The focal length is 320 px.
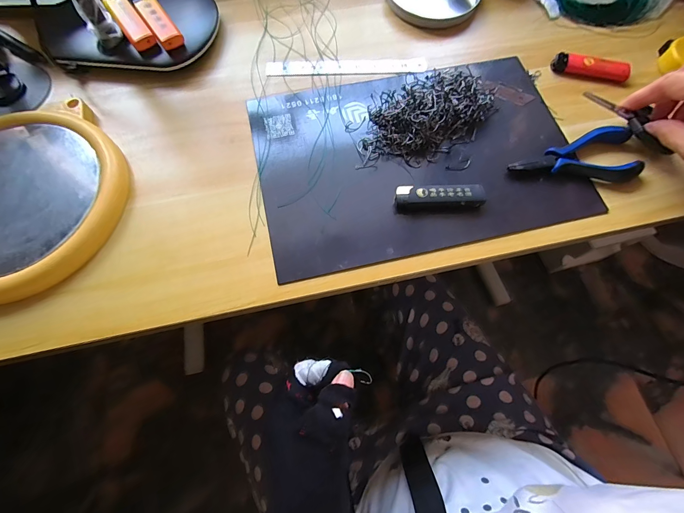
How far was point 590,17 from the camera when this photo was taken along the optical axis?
384mm

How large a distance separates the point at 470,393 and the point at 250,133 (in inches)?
18.00

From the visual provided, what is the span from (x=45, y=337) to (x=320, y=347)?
81.7 centimetres

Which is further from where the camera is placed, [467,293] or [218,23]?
[467,293]

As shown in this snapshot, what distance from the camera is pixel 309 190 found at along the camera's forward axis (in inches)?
11.69

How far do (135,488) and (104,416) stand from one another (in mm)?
227

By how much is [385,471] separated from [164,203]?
419 millimetres

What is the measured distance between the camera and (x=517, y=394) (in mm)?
483

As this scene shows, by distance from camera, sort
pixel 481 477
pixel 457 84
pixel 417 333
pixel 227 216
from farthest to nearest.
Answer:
pixel 417 333 > pixel 481 477 > pixel 457 84 > pixel 227 216

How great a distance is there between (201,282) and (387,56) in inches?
12.19

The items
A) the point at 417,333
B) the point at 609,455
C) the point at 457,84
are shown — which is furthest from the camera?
the point at 609,455

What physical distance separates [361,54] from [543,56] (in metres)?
0.20

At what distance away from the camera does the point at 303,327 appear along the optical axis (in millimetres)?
993

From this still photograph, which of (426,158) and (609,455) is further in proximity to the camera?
(609,455)

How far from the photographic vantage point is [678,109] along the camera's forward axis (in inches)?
11.51

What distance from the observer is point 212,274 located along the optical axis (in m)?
0.27

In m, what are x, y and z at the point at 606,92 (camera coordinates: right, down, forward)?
(0.283, -0.175, 0.346)

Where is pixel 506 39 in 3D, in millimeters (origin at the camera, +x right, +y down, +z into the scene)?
(191, -251, 374)

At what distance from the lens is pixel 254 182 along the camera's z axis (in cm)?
30.0

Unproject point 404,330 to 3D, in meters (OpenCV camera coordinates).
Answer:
(0.110, 0.131, 0.574)

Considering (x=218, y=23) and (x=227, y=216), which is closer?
(x=227, y=216)

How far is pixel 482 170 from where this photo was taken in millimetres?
306

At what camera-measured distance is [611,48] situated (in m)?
0.37
